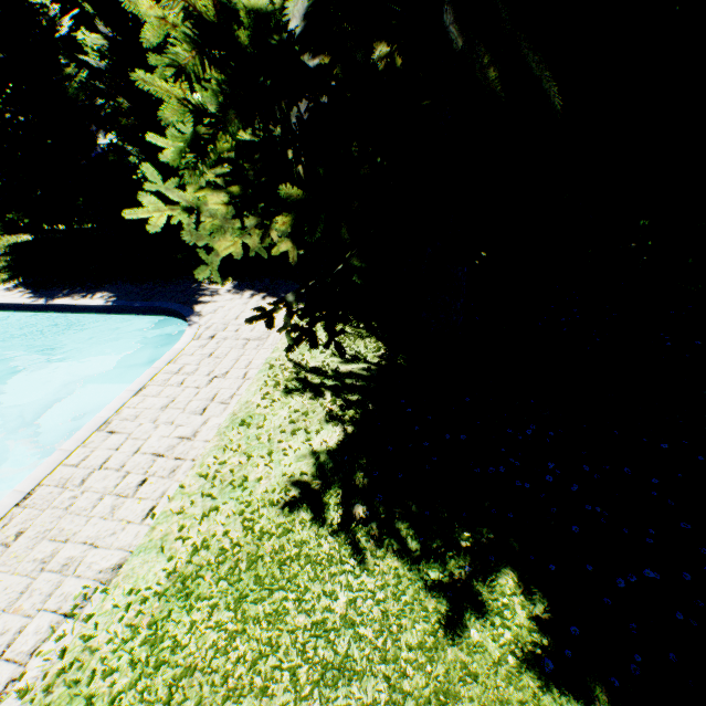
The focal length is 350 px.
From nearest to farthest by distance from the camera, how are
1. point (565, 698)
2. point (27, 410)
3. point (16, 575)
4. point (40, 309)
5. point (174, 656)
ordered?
point (565, 698) < point (174, 656) < point (16, 575) < point (27, 410) < point (40, 309)

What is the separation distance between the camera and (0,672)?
145 inches

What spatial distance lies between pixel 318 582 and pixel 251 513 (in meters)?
1.37

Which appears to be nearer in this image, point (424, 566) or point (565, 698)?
point (565, 698)

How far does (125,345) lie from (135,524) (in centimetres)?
961

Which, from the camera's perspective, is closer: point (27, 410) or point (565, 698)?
point (565, 698)

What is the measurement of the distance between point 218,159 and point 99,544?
569cm

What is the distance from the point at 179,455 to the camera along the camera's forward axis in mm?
5997

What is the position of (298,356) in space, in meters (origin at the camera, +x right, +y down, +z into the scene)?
(-1.28, 0.09, 8.32)

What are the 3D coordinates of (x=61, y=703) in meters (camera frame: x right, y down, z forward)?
(-2.84, 3.42, 3.44)

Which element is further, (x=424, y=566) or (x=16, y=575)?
(x=16, y=575)

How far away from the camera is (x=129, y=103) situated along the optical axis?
625 inches

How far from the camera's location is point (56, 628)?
3.98 m

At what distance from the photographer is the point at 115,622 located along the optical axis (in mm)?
3987

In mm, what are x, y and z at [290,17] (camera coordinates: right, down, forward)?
(-531, -2813, 2973)

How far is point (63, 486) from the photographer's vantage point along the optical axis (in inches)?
222

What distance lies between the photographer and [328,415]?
645 centimetres

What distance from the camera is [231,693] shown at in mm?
3409

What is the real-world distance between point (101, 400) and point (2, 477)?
3.11 m

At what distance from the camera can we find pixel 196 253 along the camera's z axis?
52.4 feet

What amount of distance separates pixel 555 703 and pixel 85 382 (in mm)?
14144

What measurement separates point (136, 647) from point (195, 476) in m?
2.20

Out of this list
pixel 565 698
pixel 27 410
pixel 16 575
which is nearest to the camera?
pixel 565 698
